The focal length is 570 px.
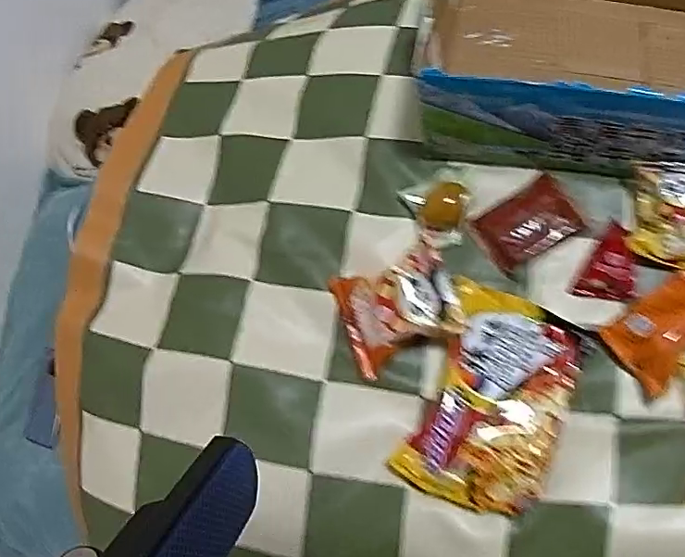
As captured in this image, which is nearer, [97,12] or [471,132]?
[471,132]

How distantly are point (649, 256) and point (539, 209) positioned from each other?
9.1 centimetres

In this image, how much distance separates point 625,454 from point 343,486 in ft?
0.639

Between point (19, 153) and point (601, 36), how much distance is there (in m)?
0.983

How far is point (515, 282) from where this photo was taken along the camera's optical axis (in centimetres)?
39.8

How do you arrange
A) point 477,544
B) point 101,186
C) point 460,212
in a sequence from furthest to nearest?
point 101,186, point 460,212, point 477,544

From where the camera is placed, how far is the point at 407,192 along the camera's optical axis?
0.435 meters

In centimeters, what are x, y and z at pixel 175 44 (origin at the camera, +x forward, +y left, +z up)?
(107.3, 36.6, 46.8)

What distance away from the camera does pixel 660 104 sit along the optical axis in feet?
1.036

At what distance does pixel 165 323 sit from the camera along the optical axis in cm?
44.4

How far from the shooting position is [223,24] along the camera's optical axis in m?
1.120

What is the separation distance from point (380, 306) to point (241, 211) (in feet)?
0.480

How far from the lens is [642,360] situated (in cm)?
35.5

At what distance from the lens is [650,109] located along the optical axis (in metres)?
0.324

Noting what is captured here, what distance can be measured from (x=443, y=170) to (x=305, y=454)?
23.7 cm

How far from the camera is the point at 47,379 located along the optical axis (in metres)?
0.775

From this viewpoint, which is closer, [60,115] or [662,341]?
[662,341]

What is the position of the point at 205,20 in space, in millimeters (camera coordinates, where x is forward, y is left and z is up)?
(1115, 320, 537)

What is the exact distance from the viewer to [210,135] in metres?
0.505

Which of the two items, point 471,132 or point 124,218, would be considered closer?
point 471,132

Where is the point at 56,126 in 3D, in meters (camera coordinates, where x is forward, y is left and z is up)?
(0.983, 0.571, 0.281)

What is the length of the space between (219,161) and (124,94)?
645 mm

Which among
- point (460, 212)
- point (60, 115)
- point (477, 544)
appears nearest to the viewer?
point (477, 544)
